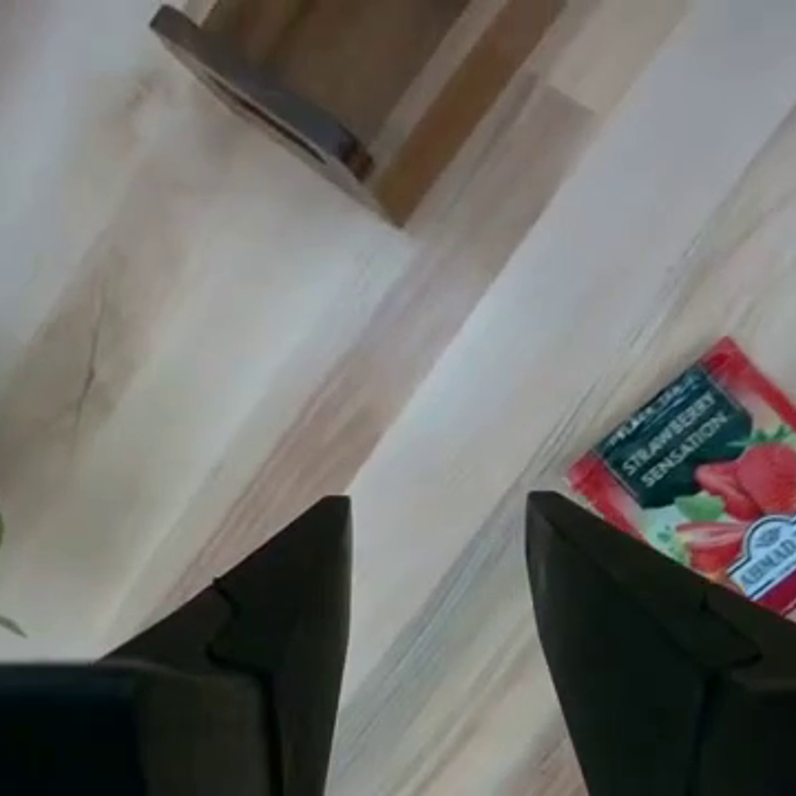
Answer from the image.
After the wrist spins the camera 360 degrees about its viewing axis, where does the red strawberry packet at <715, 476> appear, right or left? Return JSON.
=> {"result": "right"}
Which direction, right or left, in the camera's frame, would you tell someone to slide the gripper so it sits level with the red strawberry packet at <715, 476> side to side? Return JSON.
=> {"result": "right"}
